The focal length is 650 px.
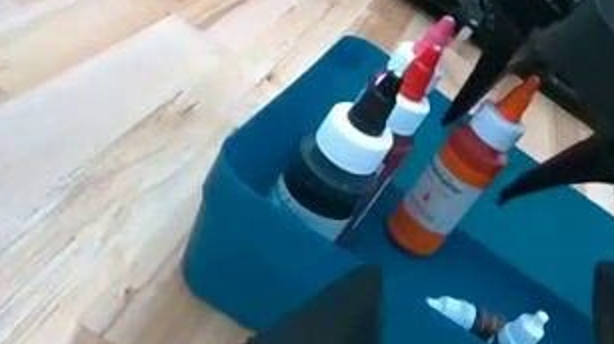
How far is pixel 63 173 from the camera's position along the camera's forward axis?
0.30m

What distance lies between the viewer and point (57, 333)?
248mm

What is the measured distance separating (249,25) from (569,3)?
259 mm

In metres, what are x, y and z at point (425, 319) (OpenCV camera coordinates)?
(0.045, 0.056, 0.243)

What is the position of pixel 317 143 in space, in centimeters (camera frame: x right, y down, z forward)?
(0.5, -1.1, 25.5)

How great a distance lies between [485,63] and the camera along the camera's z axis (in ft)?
1.03

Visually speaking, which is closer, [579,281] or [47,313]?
[47,313]

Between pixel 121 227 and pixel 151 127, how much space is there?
0.243ft

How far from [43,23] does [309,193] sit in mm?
203

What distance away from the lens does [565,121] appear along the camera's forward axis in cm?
69.3

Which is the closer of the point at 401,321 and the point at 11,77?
the point at 401,321

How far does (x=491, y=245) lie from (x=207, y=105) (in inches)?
7.87

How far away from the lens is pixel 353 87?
0.40m

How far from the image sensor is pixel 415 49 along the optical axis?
1.094 feet

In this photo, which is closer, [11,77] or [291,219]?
[291,219]

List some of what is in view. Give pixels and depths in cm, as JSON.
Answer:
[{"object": "bin", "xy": [271, 217], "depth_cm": 24.6}]

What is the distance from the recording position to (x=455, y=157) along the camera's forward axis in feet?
1.11

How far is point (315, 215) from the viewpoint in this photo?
10.25 inches
